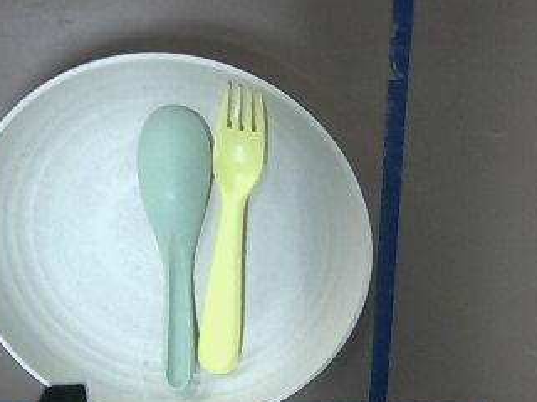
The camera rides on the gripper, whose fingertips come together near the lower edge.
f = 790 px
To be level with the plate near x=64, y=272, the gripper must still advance 24.5 centimetres.
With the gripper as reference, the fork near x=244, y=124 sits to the left.
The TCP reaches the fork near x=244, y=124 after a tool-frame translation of 2.7 centimetres left, 3.2 centimetres up and 22.3 centimetres forward.
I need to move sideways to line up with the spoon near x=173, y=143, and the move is 6.1 centimetres left.
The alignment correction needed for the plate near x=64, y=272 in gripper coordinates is 12.3 centimetres left and 4.7 centimetres down.
